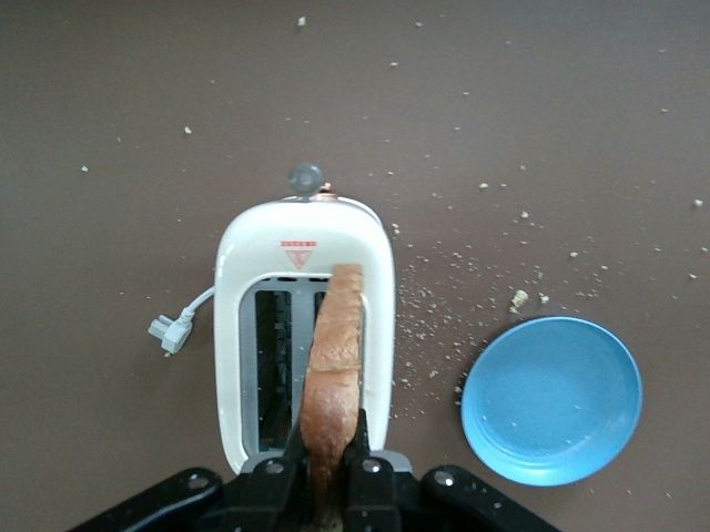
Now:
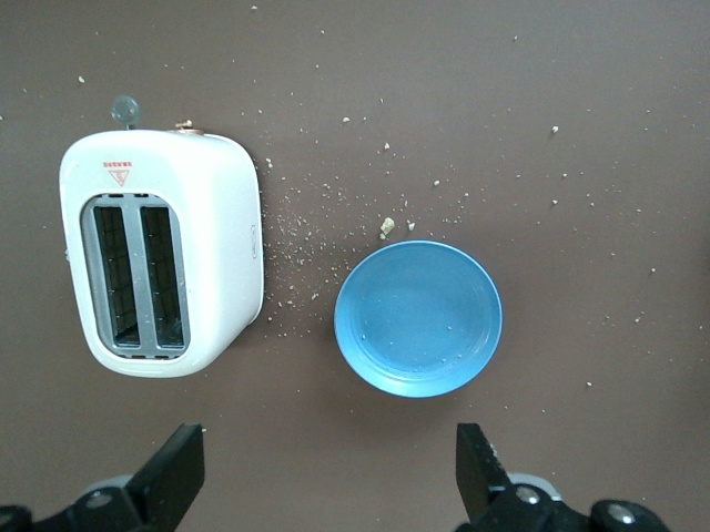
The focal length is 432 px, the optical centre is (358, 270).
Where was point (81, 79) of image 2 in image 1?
[187, 129]
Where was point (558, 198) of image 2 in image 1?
[697, 273]
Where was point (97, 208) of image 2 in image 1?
[259, 293]
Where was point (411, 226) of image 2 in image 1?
[543, 299]
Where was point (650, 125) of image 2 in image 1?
out of view
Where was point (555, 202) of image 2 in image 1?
[693, 276]
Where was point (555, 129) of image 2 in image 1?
[698, 202]
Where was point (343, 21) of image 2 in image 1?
[488, 83]
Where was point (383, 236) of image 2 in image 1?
[513, 310]
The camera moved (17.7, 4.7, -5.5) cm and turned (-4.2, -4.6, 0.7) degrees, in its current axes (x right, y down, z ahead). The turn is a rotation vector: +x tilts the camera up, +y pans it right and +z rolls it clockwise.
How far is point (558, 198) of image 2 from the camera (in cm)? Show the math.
In image 1: (697, 273)
Lens distortion: small
Without the rotation = (697, 273) rotated by (4.2, 4.6, -0.7) degrees = (758, 236)
Disparity in x = 758 − 558 = 200 px
Pixels from centre = 758 − 358 = 400 px
Depth = (focal length × move right − pixels from centre × move ahead) / disparity = (432 × 17.7 − 400 × (-5.5)) / 200 = (7646.4 − (-2200)) / 200 = 9846.4 / 200 = 49.2 cm
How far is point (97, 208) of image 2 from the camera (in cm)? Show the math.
In image 1: (259, 293)
Lens distortion: small
Without the rotation = (259, 293) rotated by (4.2, 4.6, -0.7) degrees = (295, 262)
Disparity in x = 295 − 97 = 198 px
Pixels from centre = 295 − 358 = -63 px
Depth = (focal length × move right − pixels from centre × move ahead) / disparity = (432 × 17.7 − (-63) × (-5.5)) / 198 = (7646.4 − 346.5) / 198 = 7299.9 / 198 = 36.9 cm
